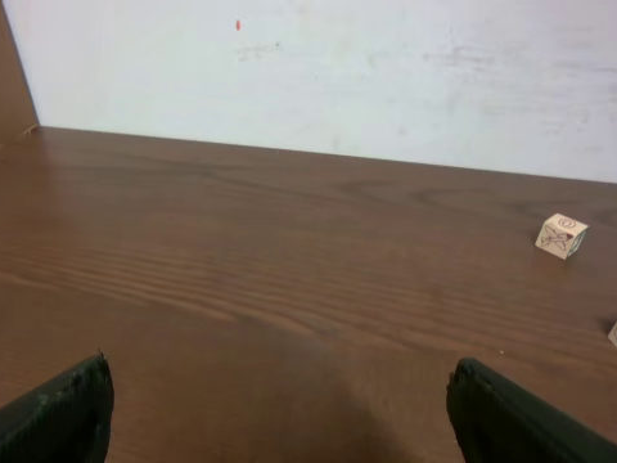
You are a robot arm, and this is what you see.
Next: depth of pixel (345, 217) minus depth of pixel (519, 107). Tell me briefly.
Estimated -7.8 cm.
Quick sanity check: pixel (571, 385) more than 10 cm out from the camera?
yes
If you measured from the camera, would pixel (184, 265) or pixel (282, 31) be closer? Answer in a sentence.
It looks like pixel (184, 265) is nearer.
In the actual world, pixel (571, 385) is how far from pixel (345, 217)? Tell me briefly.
approx 24.8 cm
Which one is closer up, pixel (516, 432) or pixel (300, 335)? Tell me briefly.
Pixel (516, 432), I think.
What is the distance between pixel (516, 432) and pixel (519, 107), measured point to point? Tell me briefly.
Straight line: 55.3 cm.
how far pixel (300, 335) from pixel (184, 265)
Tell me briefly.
Around 13.2 cm.
